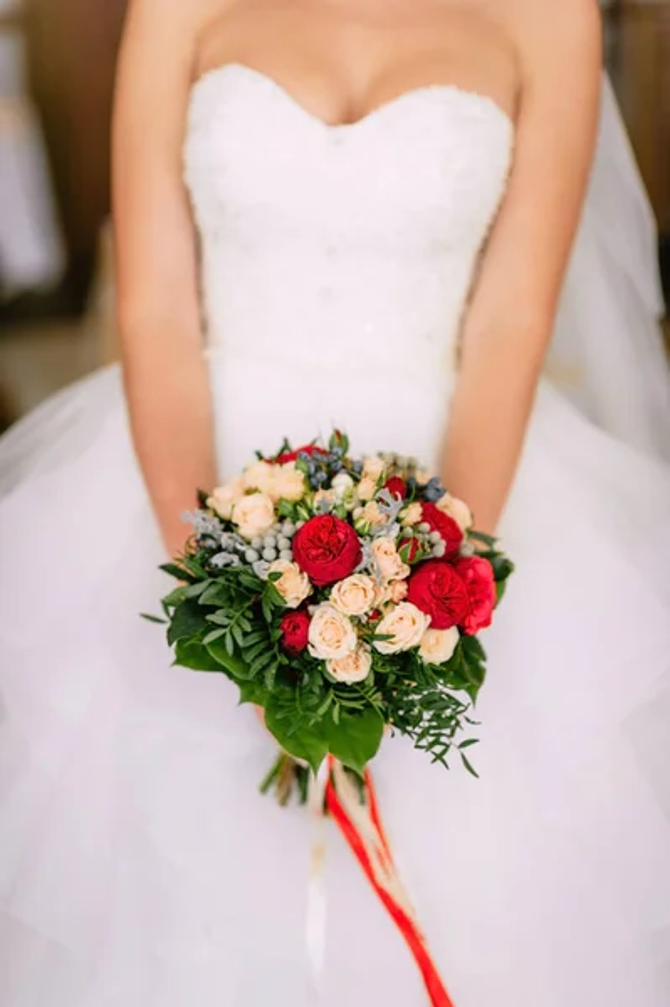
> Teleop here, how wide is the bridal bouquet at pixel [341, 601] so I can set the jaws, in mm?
244 mm
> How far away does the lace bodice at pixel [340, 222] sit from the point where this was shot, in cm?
139.8 cm
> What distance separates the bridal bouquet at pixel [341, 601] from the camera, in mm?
1078 mm
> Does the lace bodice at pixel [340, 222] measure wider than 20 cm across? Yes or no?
Yes
